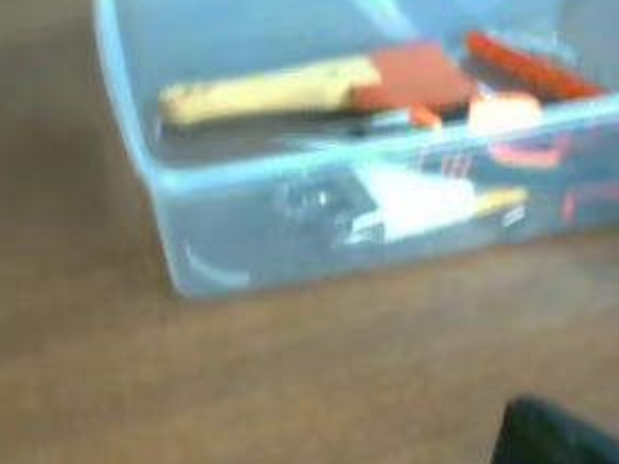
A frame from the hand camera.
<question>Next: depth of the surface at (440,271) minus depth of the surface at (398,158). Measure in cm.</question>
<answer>6.0 centimeters</answer>
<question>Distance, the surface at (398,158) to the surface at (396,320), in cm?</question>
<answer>8.2 centimeters</answer>
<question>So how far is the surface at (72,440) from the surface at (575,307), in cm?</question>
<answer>24.0 centimeters</answer>
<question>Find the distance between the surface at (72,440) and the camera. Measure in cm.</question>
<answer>30.4 centimeters</answer>
